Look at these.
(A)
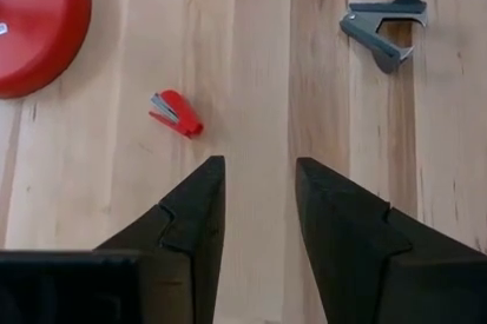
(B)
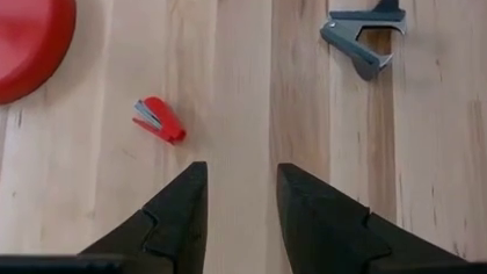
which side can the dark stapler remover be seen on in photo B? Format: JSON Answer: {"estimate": "right"}
